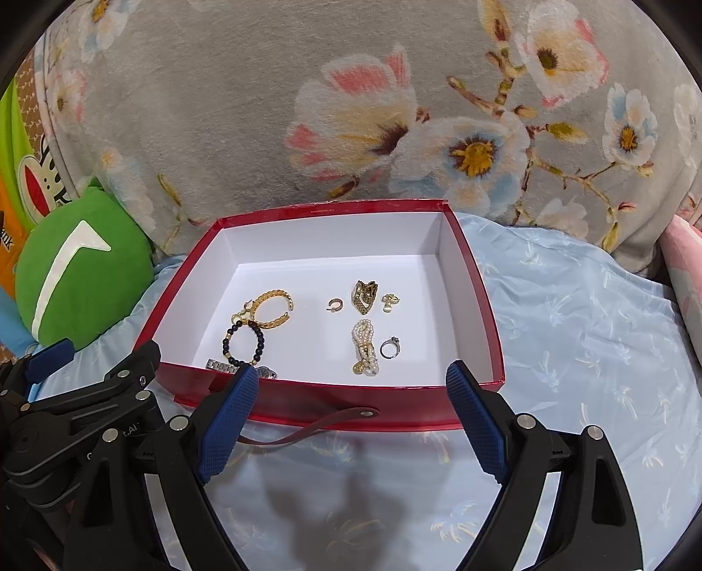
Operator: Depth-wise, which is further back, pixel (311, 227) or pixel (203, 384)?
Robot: Pixel (311, 227)
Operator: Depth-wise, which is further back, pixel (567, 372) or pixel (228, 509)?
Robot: Pixel (567, 372)
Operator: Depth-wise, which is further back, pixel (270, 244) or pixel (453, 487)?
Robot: Pixel (270, 244)
